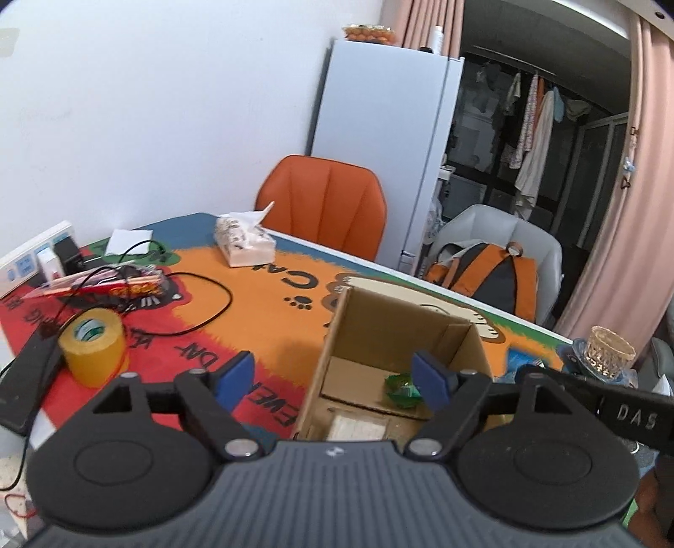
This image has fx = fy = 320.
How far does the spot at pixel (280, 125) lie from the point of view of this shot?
Depth: 102.4 cm.
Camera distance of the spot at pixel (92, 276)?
The depth is 33.9 cm.
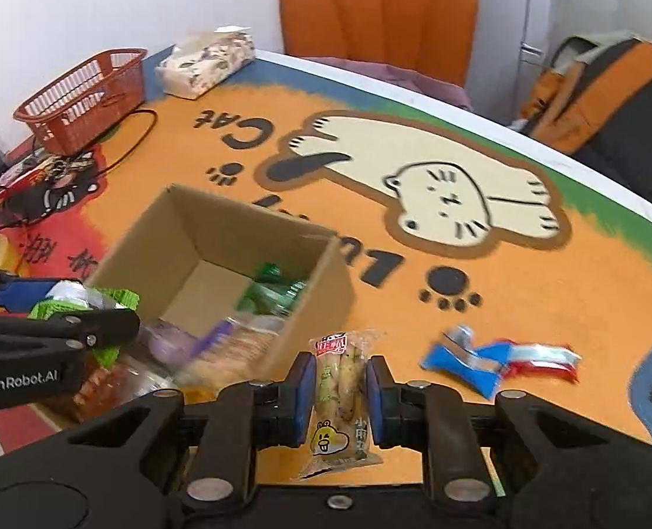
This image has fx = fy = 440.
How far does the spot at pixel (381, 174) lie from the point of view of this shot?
Depth: 46.2 cm.
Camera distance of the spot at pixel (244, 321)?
The depth is 29.5 cm.
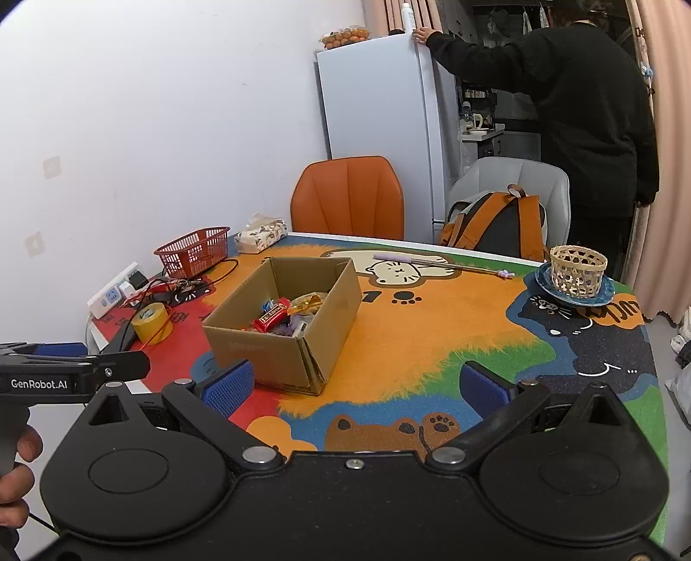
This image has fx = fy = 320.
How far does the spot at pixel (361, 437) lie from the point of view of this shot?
Depth: 33.3 cm.
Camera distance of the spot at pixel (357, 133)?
The depth is 132.6 cm.
